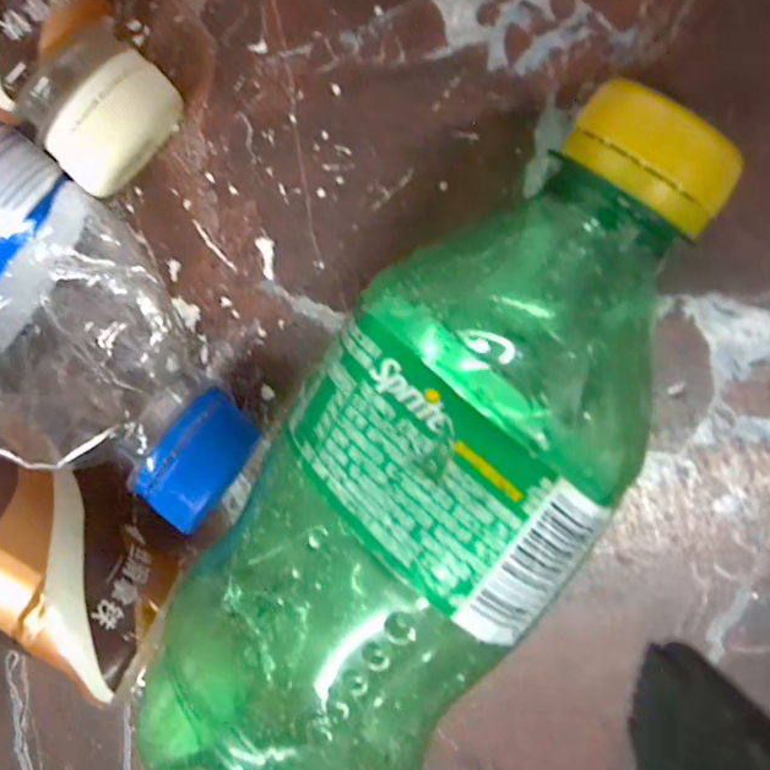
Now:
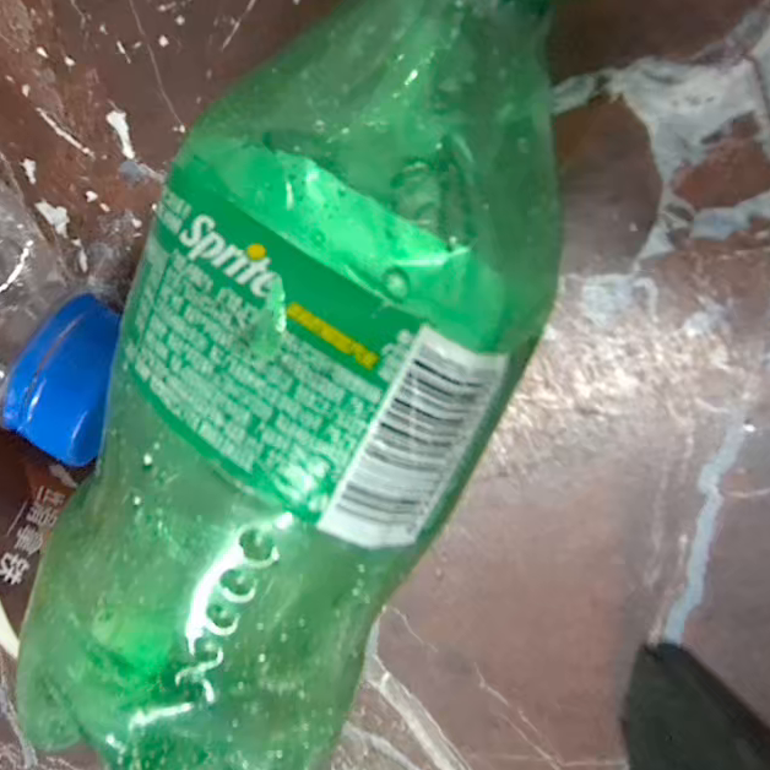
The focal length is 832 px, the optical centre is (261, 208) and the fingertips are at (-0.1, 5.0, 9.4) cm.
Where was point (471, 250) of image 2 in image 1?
[598, 426]
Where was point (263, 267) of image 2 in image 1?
[436, 409]
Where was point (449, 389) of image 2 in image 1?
[573, 529]
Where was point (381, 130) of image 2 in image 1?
[545, 325]
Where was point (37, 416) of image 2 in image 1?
[166, 486]
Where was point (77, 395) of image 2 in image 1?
[205, 474]
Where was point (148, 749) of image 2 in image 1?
out of view
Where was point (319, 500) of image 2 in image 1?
[457, 598]
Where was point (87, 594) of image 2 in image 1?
[233, 644]
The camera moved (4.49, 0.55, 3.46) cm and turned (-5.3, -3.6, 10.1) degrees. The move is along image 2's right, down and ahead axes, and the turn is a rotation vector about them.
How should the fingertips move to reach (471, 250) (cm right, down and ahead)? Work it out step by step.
In image 1: (598, 426)
Lens distortion: small
Corrected for the turn = (598, 426) rotated by (5.3, 3.6, -10.1) degrees = (681, 284)
Parallax in x = 681 − 471 = 210 px
Pixels from centre = 681 − 261 = 420 px
Depth = (focal length × move right − pixels from centre × move ahead) / parallax = (832 × 4.49 − 420 × 3.46) / 210 = (3735.68 − 1453.2) / 210 = 2282.48 / 210 = 10.9 cm
Right of the camera = (x − centre x) × depth / focal length = (471 − 261) × 10.9 / 832 = 2.8 cm
Down from the camera = (y − centre y) × depth / focal length = (250 − 208) × 10.9 / 832 = 0.6 cm
Offset = (right, down, depth) − fingertips = (2.8, 0.6, 10.9) − (-0.1, 5.0, 9.4) = (2.9, -4.4, 1.5) cm
Would the fingertips close on that exact spot? no
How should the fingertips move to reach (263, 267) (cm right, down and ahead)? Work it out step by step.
In image 1: (436, 409)
Lens distortion: small
Corrected for the turn = (436, 409) rotated by (5.3, 3.6, -10.1) degrees = (514, 294)
Parallax in x = 514 − 263 = 251 px
Pixels from centre = 514 − 261 = 253 px
Depth = (focal length × move right − pixels from centre × move ahead) / parallax = (832 × 4.49 − 253 × 3.46) / 251 = (3735.68 − 875.38) / 251 = 2860.3 / 251 = 11.4 cm
Right of the camera = (x − centre x) × depth / focal length = (263 − 261) × 11.4 / 832 = 0.0 cm
Down from the camera = (y − centre y) × depth / focal length = (267 − 208) × 11.4 / 832 = 0.8 cm
Offset = (right, down, depth) − fingertips = (0.0, 0.8, 11.4) − (-0.1, 5.0, 9.4) = (0.1, -4.2, 2.0) cm
Would the fingertips close on that exact spot? no
